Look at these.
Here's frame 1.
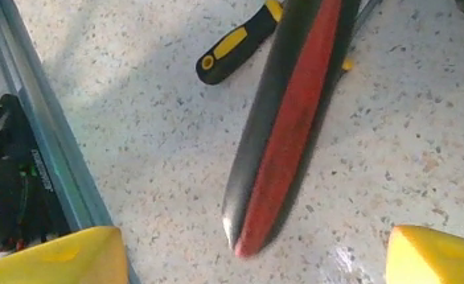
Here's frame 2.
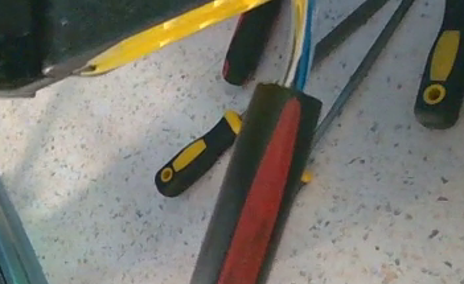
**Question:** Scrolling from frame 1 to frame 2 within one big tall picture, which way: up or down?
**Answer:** Up.

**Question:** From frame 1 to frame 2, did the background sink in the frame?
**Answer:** Yes.

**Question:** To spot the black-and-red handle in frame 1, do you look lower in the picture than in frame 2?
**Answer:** No.

